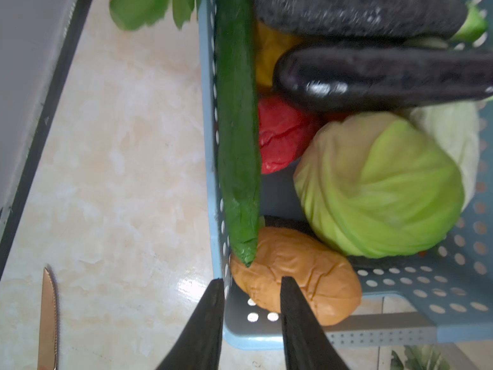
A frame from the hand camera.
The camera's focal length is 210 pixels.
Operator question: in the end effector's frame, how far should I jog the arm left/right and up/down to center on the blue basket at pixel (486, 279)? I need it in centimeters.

It's 18.2 centimeters right and 5.4 centimeters down in the gripper's frame.

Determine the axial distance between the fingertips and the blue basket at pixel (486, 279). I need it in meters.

Still 0.046 meters.

